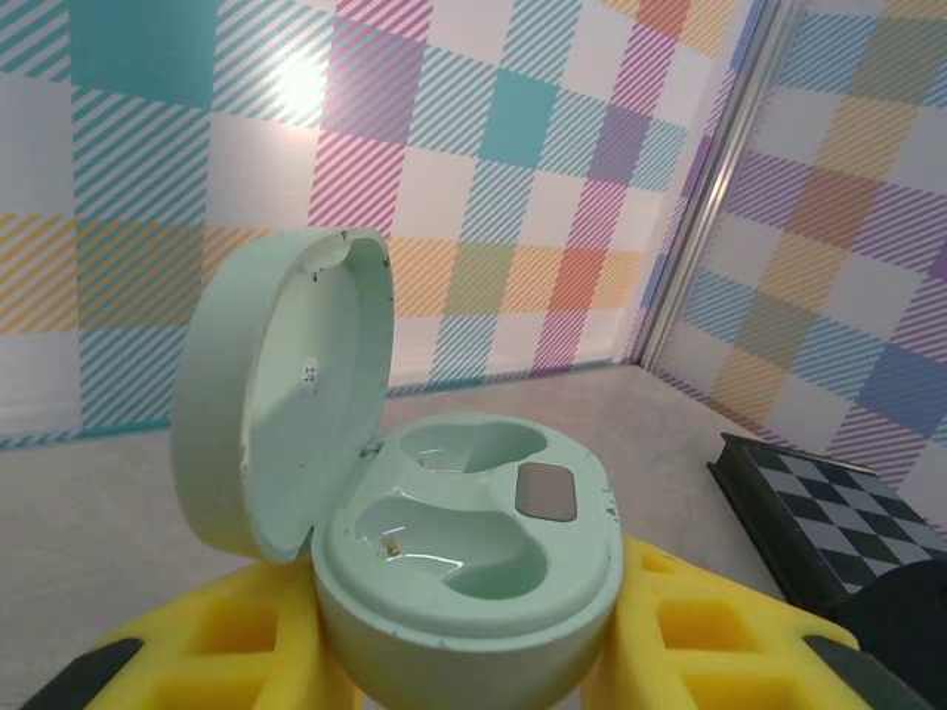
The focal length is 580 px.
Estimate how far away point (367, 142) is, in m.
0.518
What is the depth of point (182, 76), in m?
0.411
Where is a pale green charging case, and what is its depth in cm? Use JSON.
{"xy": [462, 533], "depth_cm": 7.5}
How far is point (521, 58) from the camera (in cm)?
57.7
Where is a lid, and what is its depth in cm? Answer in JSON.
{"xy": [284, 366], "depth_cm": 8.2}
